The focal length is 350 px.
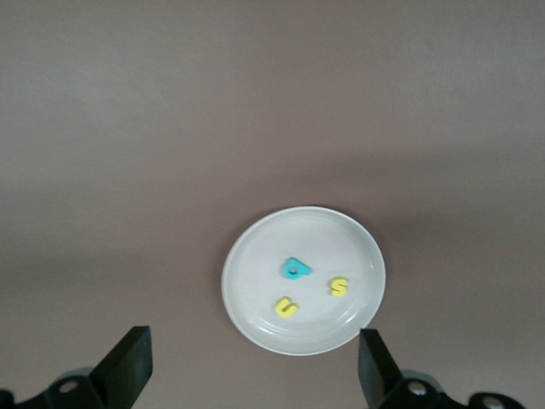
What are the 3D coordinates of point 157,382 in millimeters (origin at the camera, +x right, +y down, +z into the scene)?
(-157, 242, 480)

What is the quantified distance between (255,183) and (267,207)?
0.03m

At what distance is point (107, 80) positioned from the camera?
389mm

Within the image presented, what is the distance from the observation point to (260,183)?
16.52 inches

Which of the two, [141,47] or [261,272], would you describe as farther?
[261,272]

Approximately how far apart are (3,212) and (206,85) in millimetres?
283

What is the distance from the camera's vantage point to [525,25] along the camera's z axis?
0.39 meters

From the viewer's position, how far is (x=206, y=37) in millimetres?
381

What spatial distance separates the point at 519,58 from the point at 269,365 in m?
0.49

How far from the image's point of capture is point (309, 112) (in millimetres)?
402

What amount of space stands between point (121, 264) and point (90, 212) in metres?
0.07

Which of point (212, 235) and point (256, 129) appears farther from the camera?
point (212, 235)

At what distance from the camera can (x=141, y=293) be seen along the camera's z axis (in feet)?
1.47

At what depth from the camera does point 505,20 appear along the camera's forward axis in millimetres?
384

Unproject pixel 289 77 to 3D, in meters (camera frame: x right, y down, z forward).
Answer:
(0.019, -0.142, 0.393)

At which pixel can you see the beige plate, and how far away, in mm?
(261, 330), 453 mm

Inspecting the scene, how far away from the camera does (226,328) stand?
0.46 m

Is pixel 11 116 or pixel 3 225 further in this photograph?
pixel 3 225
